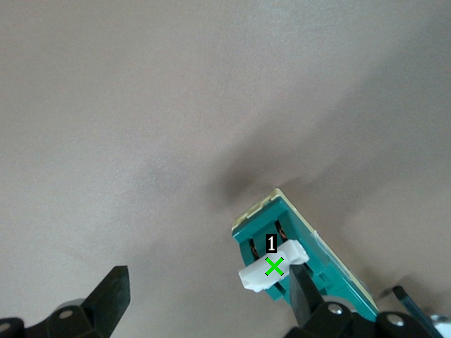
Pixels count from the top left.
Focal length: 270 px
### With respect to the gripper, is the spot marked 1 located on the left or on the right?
Right.

